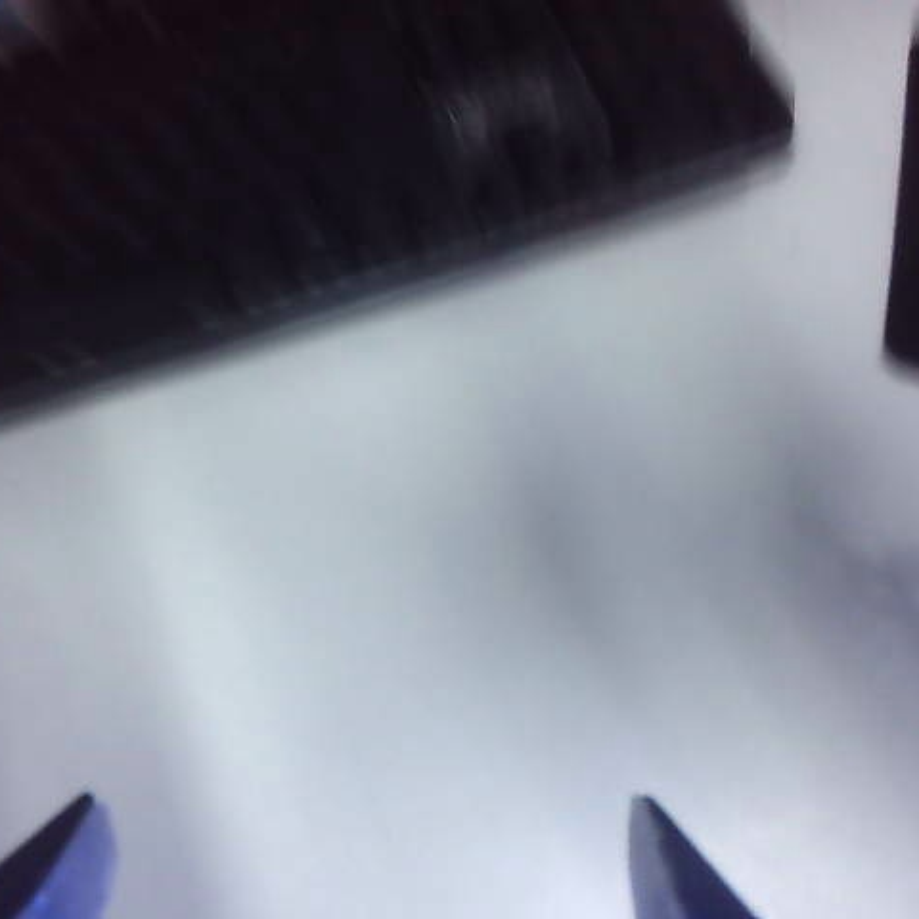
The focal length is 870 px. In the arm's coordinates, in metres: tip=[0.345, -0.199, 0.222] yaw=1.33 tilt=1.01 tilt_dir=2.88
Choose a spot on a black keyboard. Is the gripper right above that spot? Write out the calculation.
Black keyboard: at (192, 177)
Where the gripper would land: (394, 895)
Gap right in the picture ~ -0.080 m
Gap up in the picture ~ 0.221 m
Picture right, in the arm's axes = (cos(yaw), sin(yaw)) = (cos(1.33), sin(1.33)) = (0.238, 0.971)
Picture up, in the arm's axes = (-sin(yaw), cos(yaw)) = (-0.971, 0.238)
Move = gap right * picture right + gap up * picture up = -0.080 * (0.238, 0.971) + 0.221 * (-0.971, 0.238) = (-0.234, -0.025) m
New position = tip + move = (0.345, -0.199) + (-0.234, -0.025) = (0.111, -0.224) m
Length of the move = sqrt((-0.234)**2 + (-0.025)**2) = 0.235 m
Lined up (within 0.02 m)? 0.235 >= 0.02, so no
